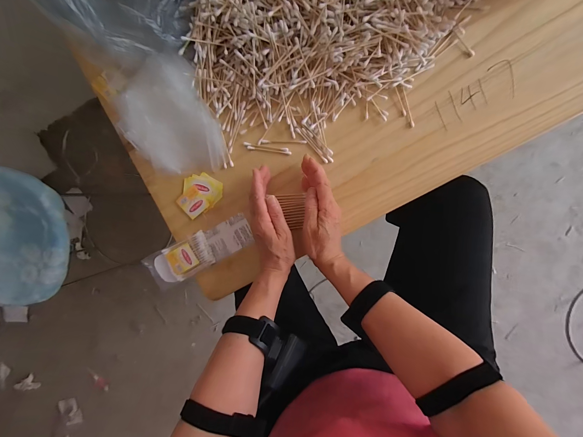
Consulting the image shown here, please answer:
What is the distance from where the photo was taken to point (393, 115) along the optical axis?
39.7 centimetres

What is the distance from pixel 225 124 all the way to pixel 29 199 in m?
0.46

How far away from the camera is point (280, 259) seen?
36.5cm

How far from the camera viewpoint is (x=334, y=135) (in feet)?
1.34

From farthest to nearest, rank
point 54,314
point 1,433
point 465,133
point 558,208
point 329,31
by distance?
point 1,433 > point 54,314 > point 558,208 > point 465,133 > point 329,31

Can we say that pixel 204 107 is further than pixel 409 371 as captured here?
Yes

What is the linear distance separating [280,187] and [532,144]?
0.88 metres

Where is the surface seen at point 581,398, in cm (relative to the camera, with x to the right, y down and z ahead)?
(91.8, 57.1, 82.7)

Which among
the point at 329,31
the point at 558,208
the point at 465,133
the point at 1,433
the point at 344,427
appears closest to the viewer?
the point at 344,427

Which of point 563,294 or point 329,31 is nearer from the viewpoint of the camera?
point 329,31

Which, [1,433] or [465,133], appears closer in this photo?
[465,133]

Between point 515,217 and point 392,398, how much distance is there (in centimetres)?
80.4

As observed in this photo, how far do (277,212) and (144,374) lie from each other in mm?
1023

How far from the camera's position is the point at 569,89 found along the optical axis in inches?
14.69

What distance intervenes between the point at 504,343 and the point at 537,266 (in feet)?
0.90

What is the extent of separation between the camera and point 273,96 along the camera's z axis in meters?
0.40

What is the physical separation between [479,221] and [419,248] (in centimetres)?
9.3

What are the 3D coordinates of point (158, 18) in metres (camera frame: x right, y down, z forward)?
(-0.180, -0.270, 0.353)

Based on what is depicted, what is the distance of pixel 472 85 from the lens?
38.4 cm

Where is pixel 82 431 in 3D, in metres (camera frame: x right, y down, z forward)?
(-0.840, 0.858, 1.050)

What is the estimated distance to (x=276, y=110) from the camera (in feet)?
1.33

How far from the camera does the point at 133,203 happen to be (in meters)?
1.01

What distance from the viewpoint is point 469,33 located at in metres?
0.38
